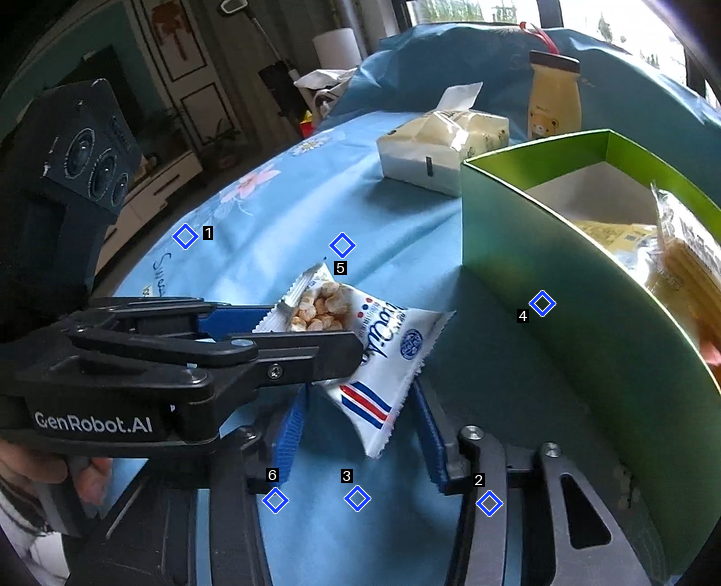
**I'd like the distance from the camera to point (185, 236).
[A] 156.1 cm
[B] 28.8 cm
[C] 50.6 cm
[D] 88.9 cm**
[B] 28.8 cm

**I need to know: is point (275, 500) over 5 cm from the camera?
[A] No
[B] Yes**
[B] Yes

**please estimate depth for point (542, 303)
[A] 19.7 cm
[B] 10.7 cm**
[B] 10.7 cm

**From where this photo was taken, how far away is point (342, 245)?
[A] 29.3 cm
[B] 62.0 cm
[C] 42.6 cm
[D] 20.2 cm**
[D] 20.2 cm

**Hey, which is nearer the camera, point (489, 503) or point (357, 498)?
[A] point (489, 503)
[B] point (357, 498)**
[A] point (489, 503)

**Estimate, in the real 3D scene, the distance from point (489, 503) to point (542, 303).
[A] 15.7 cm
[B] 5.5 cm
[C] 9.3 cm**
[C] 9.3 cm

